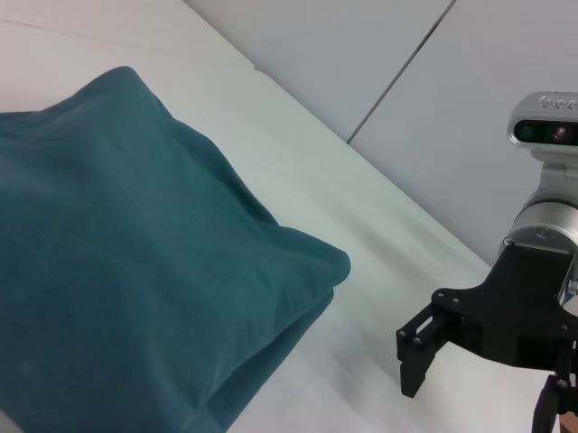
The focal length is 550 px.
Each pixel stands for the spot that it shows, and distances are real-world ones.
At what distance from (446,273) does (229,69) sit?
41.9 centimetres

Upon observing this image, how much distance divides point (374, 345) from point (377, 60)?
1.809 ft

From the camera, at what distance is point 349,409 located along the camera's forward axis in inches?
13.60

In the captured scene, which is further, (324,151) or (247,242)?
(324,151)

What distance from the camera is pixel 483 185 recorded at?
2.737 feet

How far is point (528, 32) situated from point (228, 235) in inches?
23.50

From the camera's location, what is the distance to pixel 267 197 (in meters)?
0.521

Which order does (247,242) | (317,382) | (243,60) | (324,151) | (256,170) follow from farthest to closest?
(243,60) → (324,151) → (256,170) → (247,242) → (317,382)

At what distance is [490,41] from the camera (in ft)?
2.587

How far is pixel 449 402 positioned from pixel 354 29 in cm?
60.9

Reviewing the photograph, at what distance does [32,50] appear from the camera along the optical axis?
0.461 meters

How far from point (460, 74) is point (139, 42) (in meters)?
0.459

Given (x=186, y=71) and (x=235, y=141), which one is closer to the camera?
(x=235, y=141)

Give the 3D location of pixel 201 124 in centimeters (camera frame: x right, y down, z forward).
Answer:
(-8.3, -9.9, 56.4)

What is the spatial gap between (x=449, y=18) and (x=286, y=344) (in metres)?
0.630

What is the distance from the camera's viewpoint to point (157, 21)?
76.0 centimetres

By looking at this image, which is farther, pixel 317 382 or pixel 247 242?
pixel 247 242

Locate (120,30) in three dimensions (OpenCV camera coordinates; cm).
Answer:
(-18.6, -21.8, 63.6)

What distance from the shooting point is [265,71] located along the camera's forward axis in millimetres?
923

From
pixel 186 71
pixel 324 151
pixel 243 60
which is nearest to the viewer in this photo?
pixel 186 71

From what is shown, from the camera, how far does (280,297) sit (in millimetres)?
375

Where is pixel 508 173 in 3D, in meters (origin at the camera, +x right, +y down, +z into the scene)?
(0.332, -0.069, 0.818)

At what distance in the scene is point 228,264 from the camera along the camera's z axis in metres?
0.366
